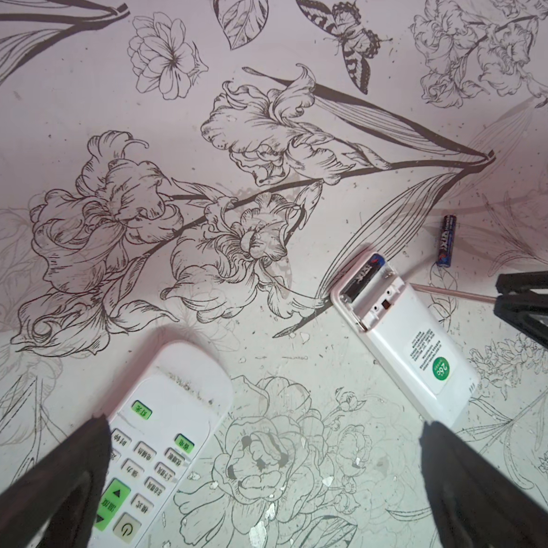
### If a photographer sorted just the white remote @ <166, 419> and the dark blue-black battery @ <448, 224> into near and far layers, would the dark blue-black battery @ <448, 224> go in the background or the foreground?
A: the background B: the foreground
A: the background

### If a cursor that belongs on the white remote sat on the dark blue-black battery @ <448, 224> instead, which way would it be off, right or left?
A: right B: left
A: right

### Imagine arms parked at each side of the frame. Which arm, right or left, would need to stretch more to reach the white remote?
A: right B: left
A: right

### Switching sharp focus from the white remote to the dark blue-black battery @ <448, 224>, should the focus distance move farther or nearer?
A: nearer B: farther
B: farther

